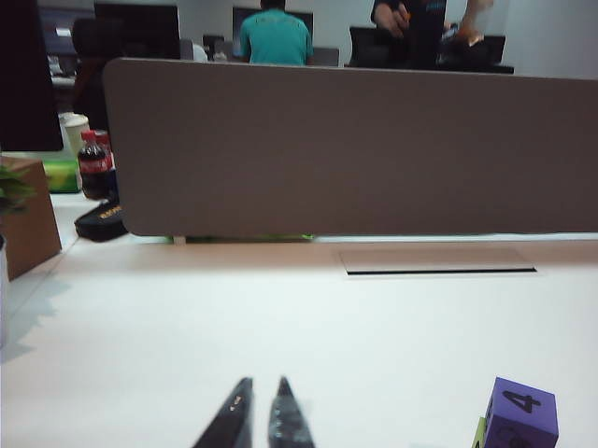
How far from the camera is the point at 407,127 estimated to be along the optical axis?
31.47 inches

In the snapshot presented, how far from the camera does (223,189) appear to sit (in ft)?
2.65

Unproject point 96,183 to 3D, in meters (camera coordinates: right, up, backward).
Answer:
(-0.513, 0.102, -1.039)

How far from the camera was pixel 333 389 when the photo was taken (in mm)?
510

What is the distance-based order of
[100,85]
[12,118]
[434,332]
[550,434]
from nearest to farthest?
1. [550,434]
2. [434,332]
3. [12,118]
4. [100,85]

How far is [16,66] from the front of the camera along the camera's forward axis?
2.815ft

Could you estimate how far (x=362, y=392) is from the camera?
507 millimetres

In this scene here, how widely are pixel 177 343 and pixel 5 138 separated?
65.3 centimetres

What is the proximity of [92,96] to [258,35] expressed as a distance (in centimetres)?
135.4

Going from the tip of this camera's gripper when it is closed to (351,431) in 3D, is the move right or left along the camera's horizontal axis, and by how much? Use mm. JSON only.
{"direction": "right", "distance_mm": 57}

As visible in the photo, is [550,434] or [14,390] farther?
[14,390]

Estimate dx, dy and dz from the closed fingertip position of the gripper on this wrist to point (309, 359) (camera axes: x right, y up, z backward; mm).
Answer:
(13, -139, -461)

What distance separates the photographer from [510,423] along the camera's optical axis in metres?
0.36

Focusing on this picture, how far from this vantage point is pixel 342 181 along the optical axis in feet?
2.72

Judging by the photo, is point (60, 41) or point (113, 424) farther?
point (60, 41)

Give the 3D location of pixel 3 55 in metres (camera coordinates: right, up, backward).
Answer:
(-0.604, 0.338, -0.840)

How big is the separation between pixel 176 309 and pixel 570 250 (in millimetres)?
807

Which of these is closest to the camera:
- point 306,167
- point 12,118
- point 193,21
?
point 306,167

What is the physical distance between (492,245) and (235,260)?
0.55m

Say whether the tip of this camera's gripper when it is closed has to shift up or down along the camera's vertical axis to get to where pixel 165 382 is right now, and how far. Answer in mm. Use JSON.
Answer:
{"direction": "down", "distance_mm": 150}

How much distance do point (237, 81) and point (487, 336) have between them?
569mm

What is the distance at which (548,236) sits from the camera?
3.194ft

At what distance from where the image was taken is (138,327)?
1.975ft

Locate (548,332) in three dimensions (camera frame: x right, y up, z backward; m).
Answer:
(0.360, -0.160, -0.635)

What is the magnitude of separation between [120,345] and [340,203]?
0.47 m

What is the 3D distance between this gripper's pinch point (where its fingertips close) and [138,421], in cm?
43.4

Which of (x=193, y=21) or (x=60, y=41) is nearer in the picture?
(x=60, y=41)
